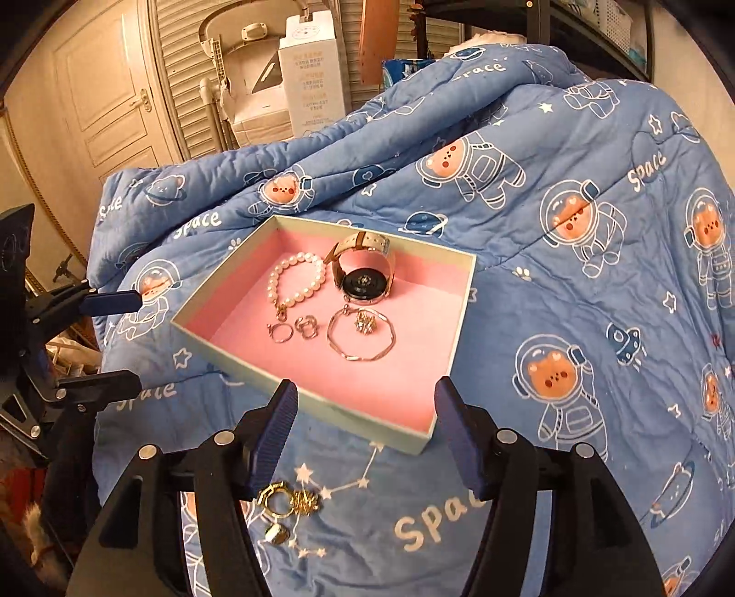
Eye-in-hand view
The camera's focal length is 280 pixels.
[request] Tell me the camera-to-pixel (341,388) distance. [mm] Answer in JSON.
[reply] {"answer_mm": 196}
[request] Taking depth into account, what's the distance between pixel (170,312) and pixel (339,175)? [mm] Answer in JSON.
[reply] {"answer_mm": 238}
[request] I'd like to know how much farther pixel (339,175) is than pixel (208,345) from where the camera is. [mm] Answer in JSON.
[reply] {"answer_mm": 134}
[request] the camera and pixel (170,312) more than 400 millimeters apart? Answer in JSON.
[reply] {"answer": false}
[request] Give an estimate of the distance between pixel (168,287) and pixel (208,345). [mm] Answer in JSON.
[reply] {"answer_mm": 155}
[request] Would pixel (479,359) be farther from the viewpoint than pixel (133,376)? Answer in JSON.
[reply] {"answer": true}
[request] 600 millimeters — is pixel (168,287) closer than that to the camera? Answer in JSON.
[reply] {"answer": true}
